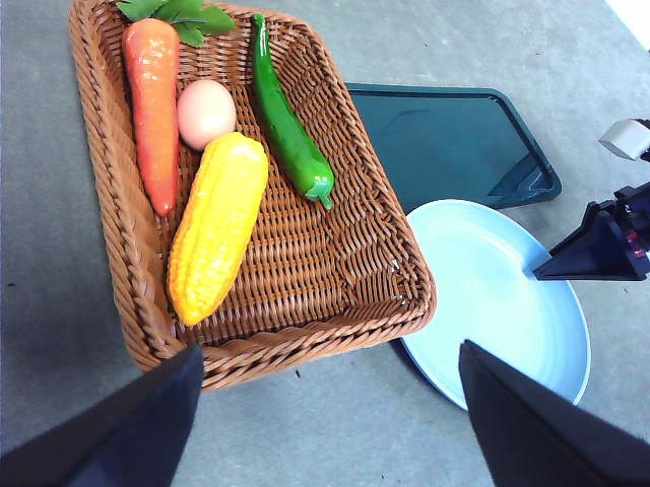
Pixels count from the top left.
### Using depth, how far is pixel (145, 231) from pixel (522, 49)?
64.9 centimeters

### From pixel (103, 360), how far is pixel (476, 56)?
59.4 centimeters

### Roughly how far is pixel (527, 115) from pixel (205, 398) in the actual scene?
53.9 centimeters

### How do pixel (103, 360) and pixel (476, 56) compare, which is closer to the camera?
pixel (103, 360)

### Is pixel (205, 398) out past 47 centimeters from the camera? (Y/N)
N

